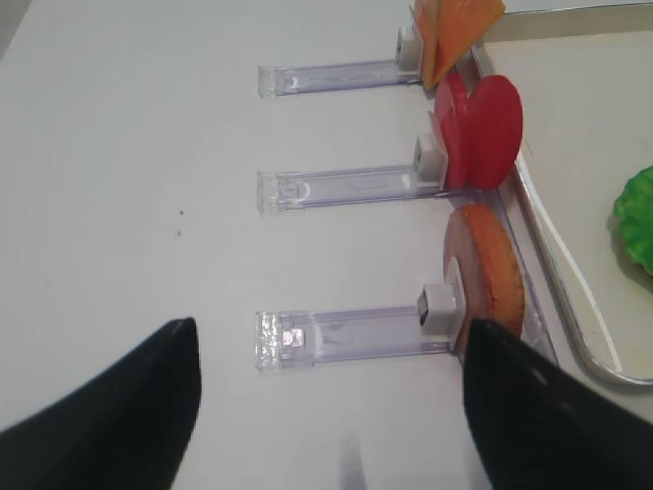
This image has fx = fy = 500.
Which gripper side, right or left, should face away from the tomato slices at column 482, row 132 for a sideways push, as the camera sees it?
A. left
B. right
A. left
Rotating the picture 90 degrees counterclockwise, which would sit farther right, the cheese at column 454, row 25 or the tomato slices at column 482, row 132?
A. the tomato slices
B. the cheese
A. the tomato slices
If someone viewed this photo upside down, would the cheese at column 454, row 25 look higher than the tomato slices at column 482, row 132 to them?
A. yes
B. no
B. no
